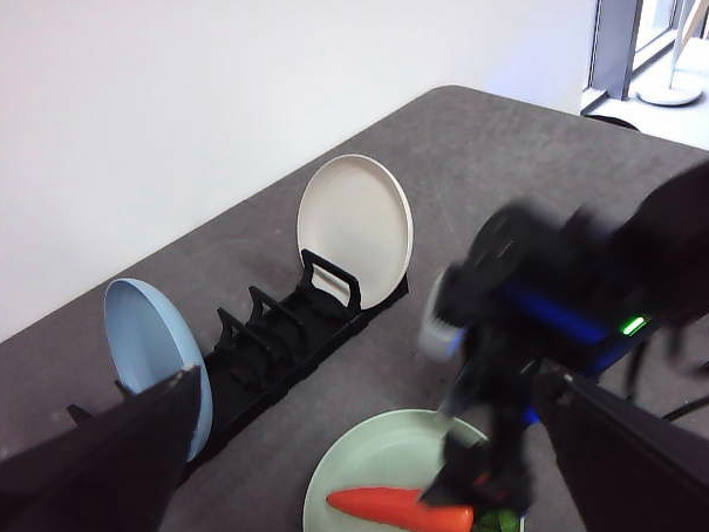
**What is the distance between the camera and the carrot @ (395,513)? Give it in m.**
That's 0.485m.

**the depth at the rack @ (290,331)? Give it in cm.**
Estimated at 68.9cm.

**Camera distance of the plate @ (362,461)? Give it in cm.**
54.7cm or so.

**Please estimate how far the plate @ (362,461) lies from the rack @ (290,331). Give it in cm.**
Around 20.6cm, point to point.

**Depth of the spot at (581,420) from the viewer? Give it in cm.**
Maybe 10.8cm.

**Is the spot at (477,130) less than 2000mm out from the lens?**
Yes.

